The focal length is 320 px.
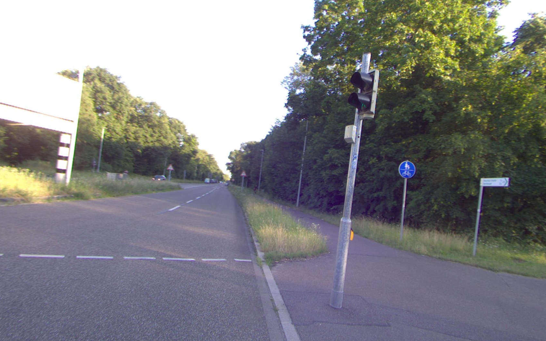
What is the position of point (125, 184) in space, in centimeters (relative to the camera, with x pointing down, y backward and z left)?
(83, -2004, 918)

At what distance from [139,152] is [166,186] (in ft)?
167

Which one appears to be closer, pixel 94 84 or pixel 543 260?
pixel 543 260

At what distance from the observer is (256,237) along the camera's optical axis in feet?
28.4

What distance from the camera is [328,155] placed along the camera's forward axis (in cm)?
2100

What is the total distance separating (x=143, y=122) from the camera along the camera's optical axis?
8079 centimetres

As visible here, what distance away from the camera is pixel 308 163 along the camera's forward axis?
2625 centimetres

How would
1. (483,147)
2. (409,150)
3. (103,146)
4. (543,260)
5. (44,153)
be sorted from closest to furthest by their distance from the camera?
(543,260), (483,147), (409,150), (44,153), (103,146)

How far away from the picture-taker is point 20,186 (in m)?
11.4

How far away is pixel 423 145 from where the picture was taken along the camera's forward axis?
17501 millimetres

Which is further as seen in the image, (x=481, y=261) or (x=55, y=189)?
(x=55, y=189)

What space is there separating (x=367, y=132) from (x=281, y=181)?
15.2m

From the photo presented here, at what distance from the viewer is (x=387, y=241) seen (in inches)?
450

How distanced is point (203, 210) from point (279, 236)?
9278 millimetres

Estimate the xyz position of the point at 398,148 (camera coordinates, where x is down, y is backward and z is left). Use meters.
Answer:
(-1.27, -18.78, -7.40)

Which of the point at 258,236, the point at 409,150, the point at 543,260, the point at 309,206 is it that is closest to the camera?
the point at 258,236

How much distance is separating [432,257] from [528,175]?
26.1ft

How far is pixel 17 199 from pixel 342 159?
52.9 ft

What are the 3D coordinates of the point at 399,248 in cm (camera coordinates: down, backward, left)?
(250, -1044, -424)

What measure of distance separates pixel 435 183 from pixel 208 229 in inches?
461

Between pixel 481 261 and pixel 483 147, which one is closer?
pixel 481 261

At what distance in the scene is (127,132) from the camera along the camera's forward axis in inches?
2950

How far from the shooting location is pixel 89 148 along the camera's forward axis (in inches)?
2406
